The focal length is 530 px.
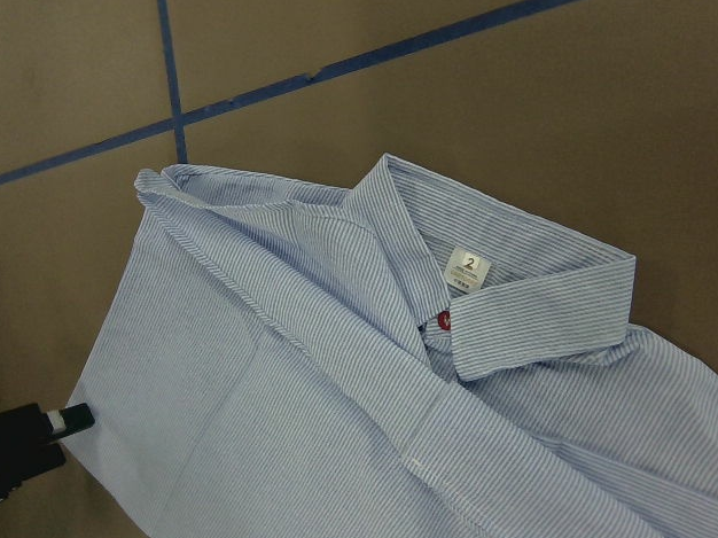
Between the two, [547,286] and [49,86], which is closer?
[547,286]

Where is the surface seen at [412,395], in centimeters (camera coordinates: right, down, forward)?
(3.3, 7.9, 33.3)

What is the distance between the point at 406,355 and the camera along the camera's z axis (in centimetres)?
33.4

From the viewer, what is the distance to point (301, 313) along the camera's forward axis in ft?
1.203

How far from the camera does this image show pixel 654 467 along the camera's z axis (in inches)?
11.59

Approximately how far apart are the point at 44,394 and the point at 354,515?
34.3cm

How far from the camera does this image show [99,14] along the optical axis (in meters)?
0.469

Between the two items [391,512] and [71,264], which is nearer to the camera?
[391,512]

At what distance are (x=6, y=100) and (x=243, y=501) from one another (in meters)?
0.453

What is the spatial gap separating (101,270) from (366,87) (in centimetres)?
29.1

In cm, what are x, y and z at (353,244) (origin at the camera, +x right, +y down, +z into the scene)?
(-0.3, -1.6, 34.2)

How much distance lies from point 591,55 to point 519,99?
0.045 meters

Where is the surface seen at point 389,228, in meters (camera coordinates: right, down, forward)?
(0.020, -0.026, 0.346)

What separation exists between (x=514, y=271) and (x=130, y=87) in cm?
35.7

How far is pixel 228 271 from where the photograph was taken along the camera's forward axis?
1.272ft

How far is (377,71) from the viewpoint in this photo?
1.172 feet

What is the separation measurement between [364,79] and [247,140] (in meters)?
0.104

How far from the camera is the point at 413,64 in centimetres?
34.6

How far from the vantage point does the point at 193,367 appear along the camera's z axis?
0.423 m

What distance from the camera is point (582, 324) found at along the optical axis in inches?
11.63

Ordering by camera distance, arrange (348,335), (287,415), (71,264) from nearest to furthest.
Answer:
(348,335) → (287,415) → (71,264)

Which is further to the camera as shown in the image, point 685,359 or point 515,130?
point 515,130

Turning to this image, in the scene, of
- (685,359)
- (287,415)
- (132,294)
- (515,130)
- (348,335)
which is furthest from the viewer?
(132,294)
